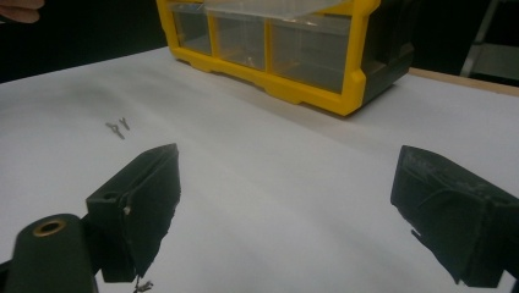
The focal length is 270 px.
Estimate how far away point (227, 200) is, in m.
0.208
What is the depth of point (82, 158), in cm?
26.5
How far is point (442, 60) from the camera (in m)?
1.066
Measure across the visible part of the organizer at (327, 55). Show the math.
Real size ~ 38.1 cm
Edge pixels: (176, 57), (411, 57)
Apparent size = 411 - 176 = 235 px
